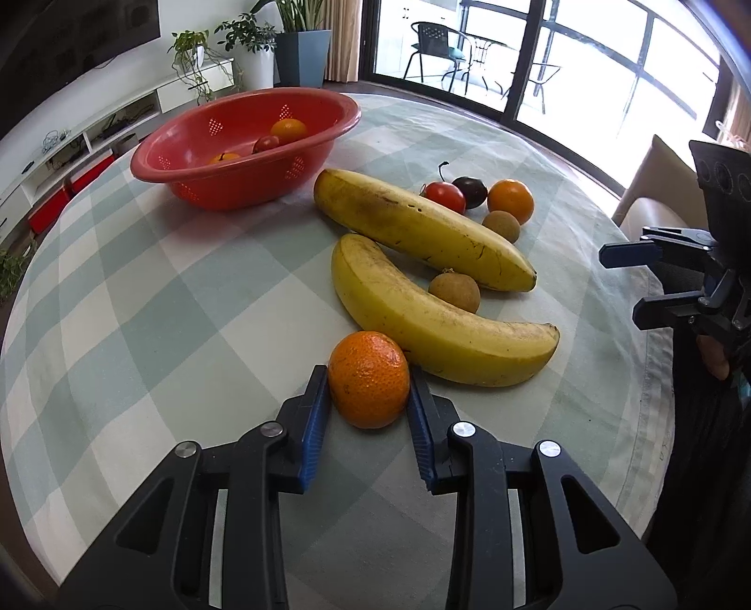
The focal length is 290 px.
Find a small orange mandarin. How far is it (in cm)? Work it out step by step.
Position in the image: (369, 379)
Opposite edges: (328, 381), (410, 378)
Span in pixels = sqrt((410 - 328)**2 + (381 - 378)**2) = 82 px
Actual span ~ 3.1 cm
Depth = focal length * actual span / span in pixels = 290 * 3.1 / 82 = 11.0 cm
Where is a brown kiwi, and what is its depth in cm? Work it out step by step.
Position in the image: (454, 293)
Opposite edges: (434, 277), (480, 300)
Span in pixels = sqrt((480 - 434)**2 + (300 - 277)**2) = 51 px
Actual span ~ 2.9 cm
Depth = focal length * actual span / span in pixels = 290 * 2.9 / 51 = 16.5 cm
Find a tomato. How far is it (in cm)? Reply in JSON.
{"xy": [444, 196], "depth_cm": 20.0}
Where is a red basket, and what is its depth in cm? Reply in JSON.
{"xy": [244, 140], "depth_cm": 28.0}
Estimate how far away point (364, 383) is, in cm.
10.1
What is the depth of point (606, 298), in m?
0.19
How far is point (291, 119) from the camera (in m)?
0.25
